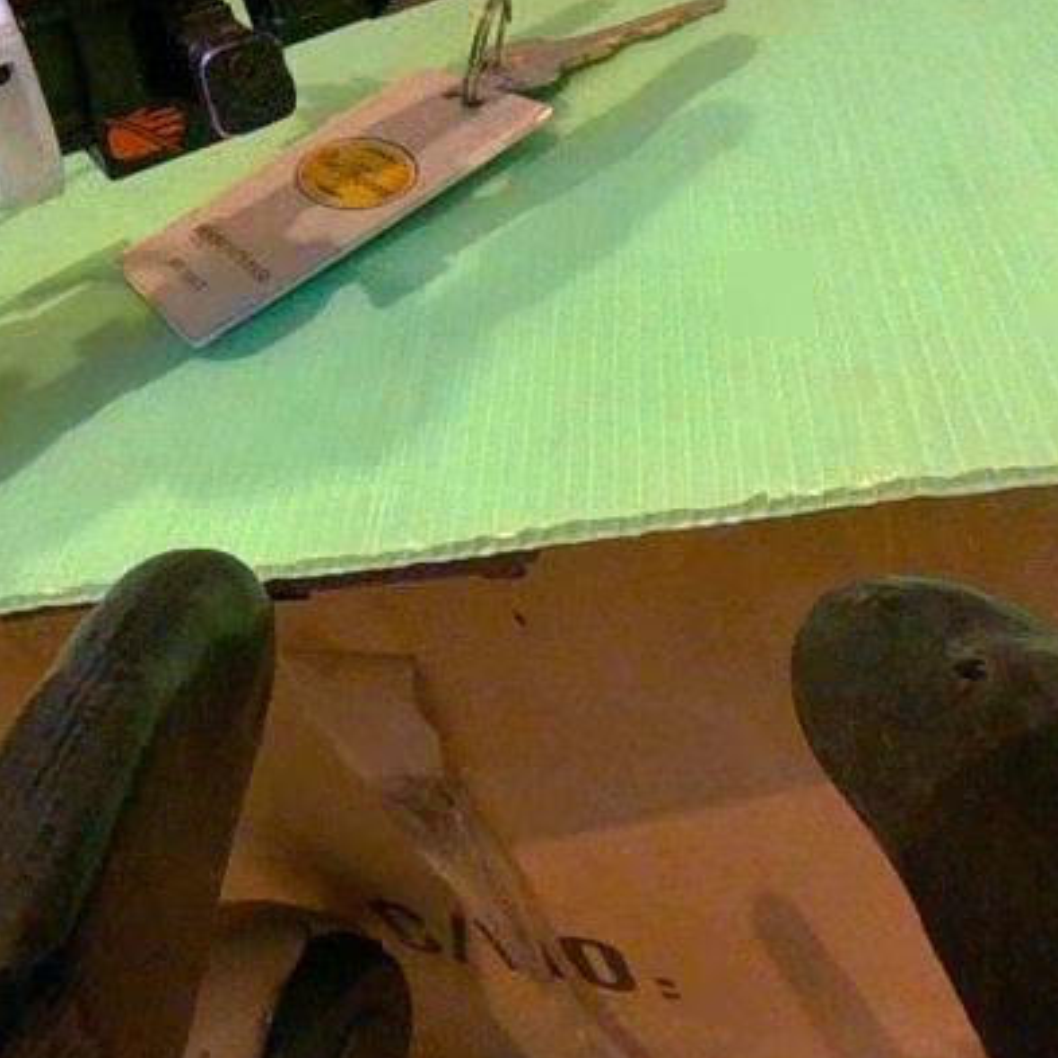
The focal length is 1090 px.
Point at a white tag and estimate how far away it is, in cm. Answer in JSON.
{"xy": [329, 200], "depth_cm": 22.1}
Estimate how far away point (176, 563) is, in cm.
9.7
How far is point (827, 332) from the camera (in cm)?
15.5
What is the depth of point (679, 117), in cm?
21.2
